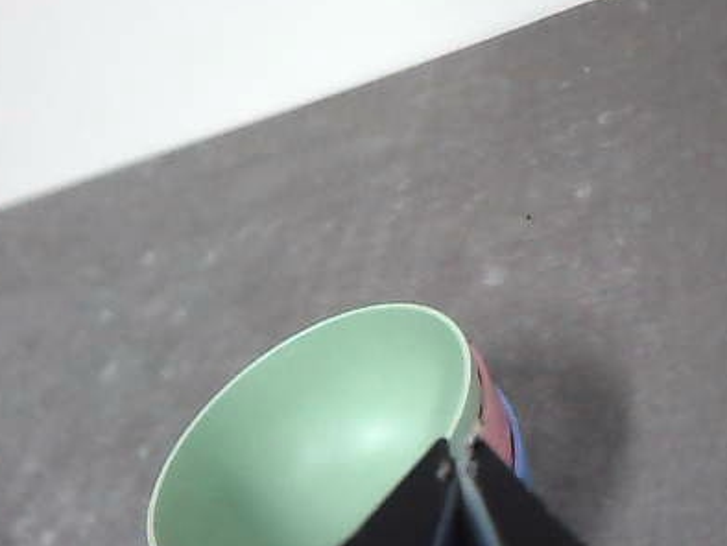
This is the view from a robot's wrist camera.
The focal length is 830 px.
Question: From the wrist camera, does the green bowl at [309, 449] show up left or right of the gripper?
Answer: Left

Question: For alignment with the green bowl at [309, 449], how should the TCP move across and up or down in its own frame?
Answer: 7.0 centimetres to the left; 13.5 centimetres down

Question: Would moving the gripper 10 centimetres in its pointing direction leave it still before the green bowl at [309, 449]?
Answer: Yep

